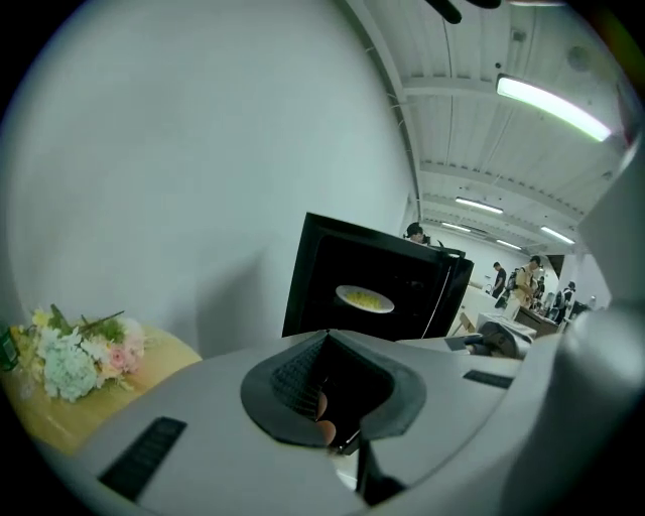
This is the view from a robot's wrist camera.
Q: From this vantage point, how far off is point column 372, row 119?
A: 1.06 m.
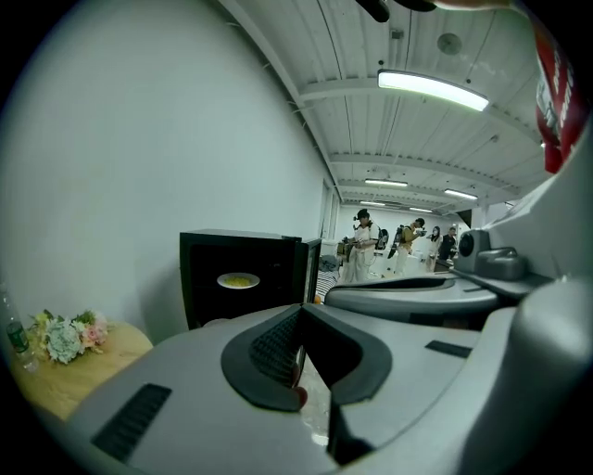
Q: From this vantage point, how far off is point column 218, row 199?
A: 0.87 m.
